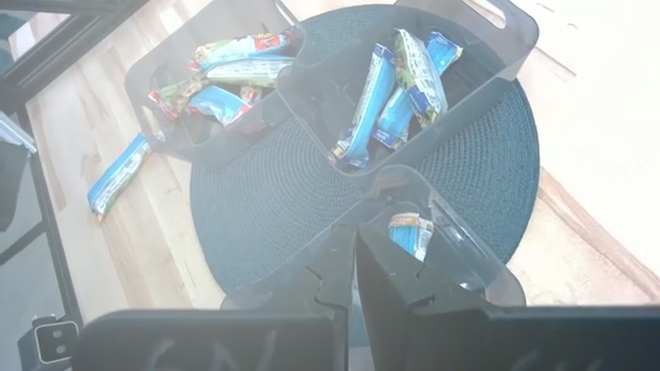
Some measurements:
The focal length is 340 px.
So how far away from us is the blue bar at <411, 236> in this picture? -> 11.4 inches.
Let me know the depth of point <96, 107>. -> 19.9 inches.
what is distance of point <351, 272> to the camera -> 2.8 inches.
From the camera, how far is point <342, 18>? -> 16.3 inches.
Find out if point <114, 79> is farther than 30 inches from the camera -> No.
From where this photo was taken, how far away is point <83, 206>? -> 17.9 inches.
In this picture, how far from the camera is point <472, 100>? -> 10.7 inches.
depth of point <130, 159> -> 16.9 inches.
